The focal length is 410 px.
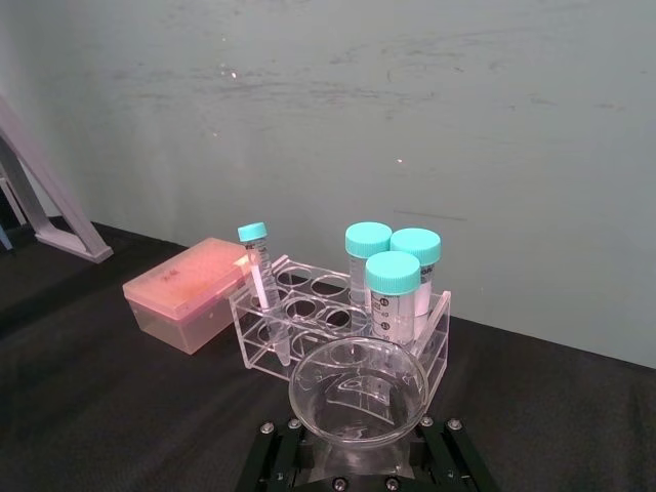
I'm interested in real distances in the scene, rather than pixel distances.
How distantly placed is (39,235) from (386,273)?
61.8cm

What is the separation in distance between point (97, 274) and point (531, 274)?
2.018ft

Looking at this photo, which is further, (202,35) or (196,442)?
(202,35)

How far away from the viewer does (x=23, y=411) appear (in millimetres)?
330

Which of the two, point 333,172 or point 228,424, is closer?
point 228,424

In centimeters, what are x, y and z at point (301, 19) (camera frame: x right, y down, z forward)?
(-3.9, -34.8, 61.4)

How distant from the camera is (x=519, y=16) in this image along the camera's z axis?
477 millimetres

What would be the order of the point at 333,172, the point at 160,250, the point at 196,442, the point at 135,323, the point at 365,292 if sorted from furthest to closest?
the point at 333,172, the point at 160,250, the point at 135,323, the point at 196,442, the point at 365,292

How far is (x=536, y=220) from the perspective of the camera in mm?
574

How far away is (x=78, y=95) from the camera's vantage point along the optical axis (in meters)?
0.992

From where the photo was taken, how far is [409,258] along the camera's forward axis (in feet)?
0.820

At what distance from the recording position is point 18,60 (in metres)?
1.054

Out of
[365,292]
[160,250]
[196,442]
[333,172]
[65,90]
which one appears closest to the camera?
[365,292]

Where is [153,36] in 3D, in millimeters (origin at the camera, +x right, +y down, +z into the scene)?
(-340, -411, 781)

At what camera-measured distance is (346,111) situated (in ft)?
2.121

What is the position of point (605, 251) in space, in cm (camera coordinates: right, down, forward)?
(38.0, 0.7, 54.7)

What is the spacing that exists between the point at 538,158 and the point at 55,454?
0.604 m

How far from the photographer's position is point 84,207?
4.061 feet

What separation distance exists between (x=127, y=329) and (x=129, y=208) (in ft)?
2.632

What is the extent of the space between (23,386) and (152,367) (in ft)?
0.373

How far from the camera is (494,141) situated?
0.555 m

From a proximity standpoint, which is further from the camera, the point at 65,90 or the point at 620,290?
the point at 65,90

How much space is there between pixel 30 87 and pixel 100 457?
3.871 ft
